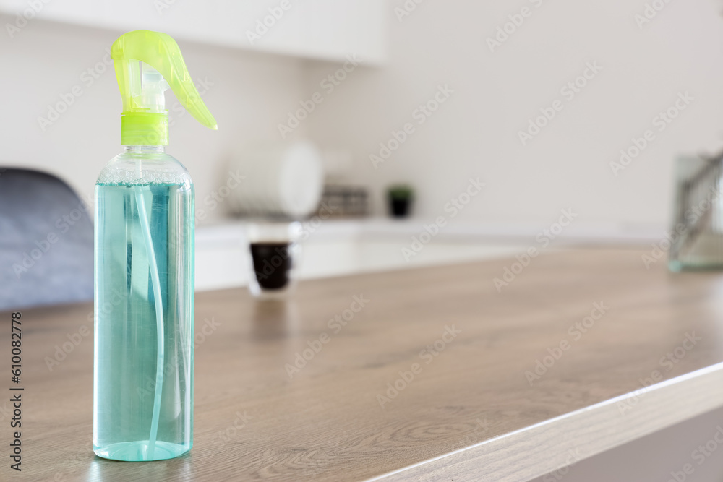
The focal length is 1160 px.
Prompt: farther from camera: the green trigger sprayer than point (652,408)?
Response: no

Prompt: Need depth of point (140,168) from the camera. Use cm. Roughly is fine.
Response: 62

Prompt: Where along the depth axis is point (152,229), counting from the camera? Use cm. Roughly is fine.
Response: 62

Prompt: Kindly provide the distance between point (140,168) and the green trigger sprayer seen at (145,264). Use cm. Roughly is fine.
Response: 5

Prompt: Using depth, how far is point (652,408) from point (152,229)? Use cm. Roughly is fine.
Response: 41

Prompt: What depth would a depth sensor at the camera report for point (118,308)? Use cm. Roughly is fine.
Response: 62

